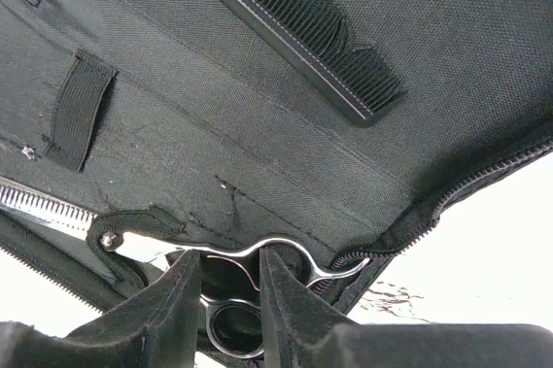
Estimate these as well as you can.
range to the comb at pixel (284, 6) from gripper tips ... 9.0 cm
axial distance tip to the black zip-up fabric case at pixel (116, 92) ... 4.4 cm
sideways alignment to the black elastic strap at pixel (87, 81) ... left by 5.2 cm
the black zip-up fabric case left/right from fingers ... left by 4.2 cm
